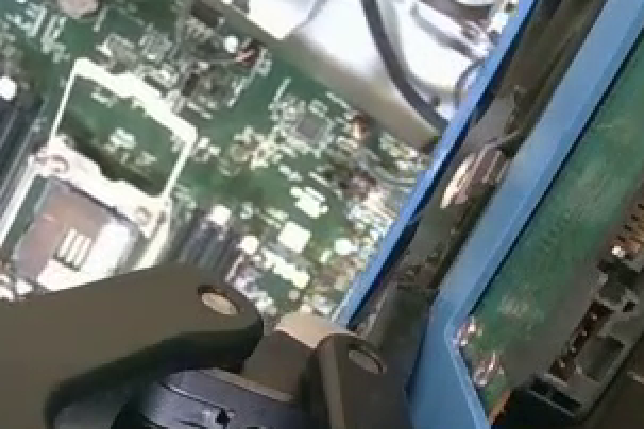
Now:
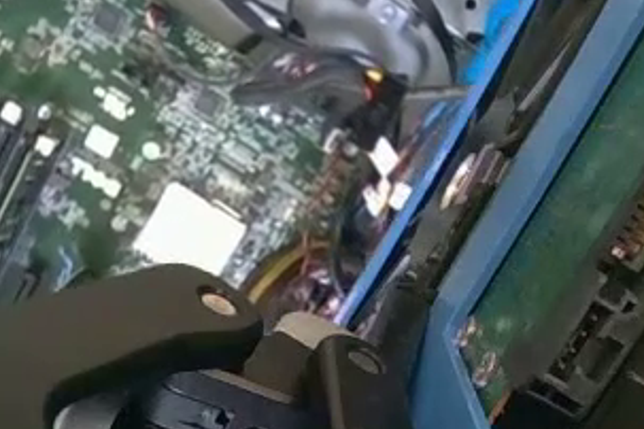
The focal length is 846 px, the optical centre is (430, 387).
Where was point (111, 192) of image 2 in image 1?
[300, 283]
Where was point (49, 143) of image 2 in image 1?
[251, 241]
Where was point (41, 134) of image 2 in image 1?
[243, 233]
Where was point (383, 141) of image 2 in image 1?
hidden
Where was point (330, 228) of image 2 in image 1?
hidden
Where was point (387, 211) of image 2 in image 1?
hidden
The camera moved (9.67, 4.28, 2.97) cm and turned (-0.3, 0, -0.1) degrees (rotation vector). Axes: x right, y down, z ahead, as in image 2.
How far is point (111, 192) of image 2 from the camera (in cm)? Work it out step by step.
Match in image 1: (300, 283)
Lens distortion: small
With the camera's turn undone = (300, 283) rotated by (0.3, 0, 0.1) degrees = (300, 278)
Parallax in x = 300 - 111 = 189 px
Pixels from centre = 300 - 430 = -130 px
Depth = (focal length * move right - pixels from centre * move ahead) / parallax = (846 * 9.67 - (-130) * 2.97) / 189 = (8180.82 - (-386.1)) / 189 = 8566.92 / 189 = 45.3 cm
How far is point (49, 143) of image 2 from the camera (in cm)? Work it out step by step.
Match in image 1: (251, 241)
Lens distortion: small
With the camera's turn undone = (251, 241) rotated by (0.3, 0, 0.1) degrees = (251, 236)
Parallax in x = 251 - 49 = 202 px
Pixels from centre = 251 - 430 = -179 px
Depth = (focal length * move right - pixels from centre * move ahead) / parallax = (846 * 9.67 - (-179) * 2.97) / 202 = (8180.82 - (-531.63)) / 202 = 8712.45 / 202 = 43.1 cm
